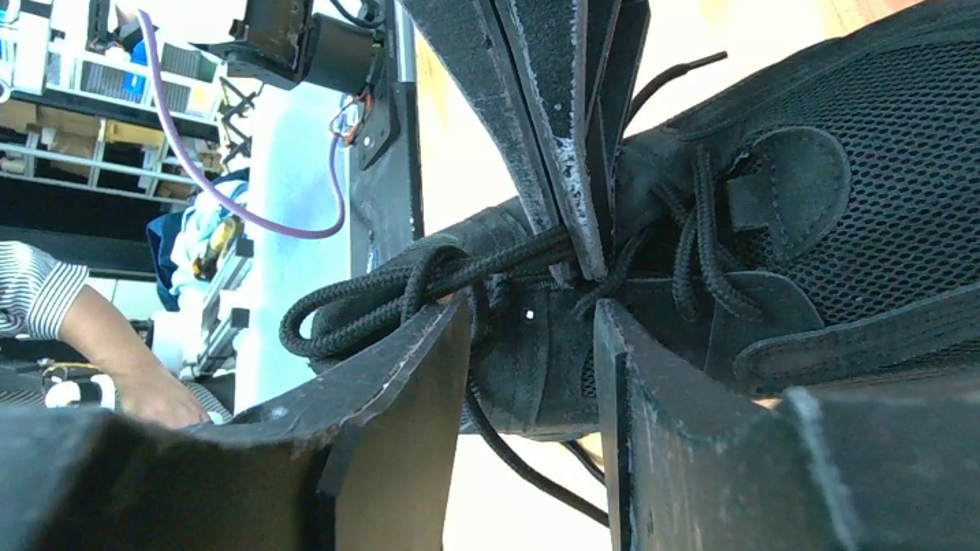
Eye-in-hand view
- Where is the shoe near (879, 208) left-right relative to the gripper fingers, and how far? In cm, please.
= 7.0 to the right
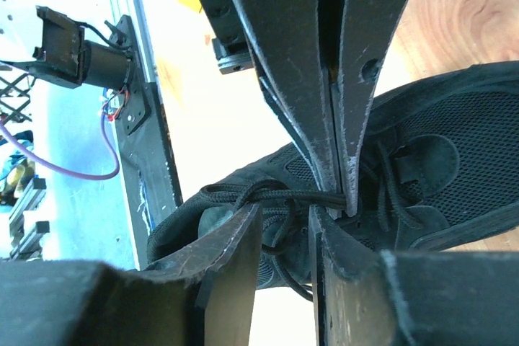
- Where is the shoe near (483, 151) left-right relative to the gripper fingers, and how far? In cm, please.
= 8.8 to the right
